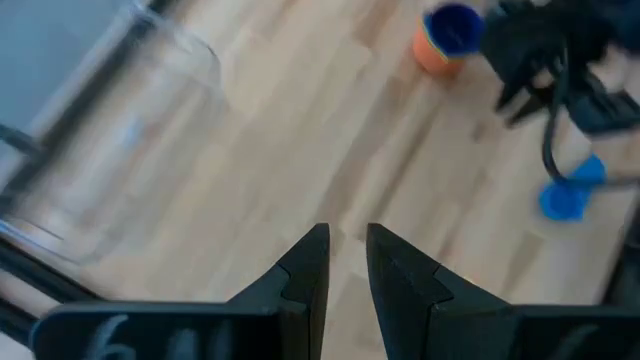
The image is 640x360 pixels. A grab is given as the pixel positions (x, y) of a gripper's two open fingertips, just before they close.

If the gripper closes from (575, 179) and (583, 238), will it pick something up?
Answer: No

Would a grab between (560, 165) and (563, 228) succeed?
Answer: Yes

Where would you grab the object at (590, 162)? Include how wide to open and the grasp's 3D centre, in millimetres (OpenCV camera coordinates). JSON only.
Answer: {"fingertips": [[538, 223], [539, 160]], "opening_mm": 90, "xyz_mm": [308, 12, 454]}

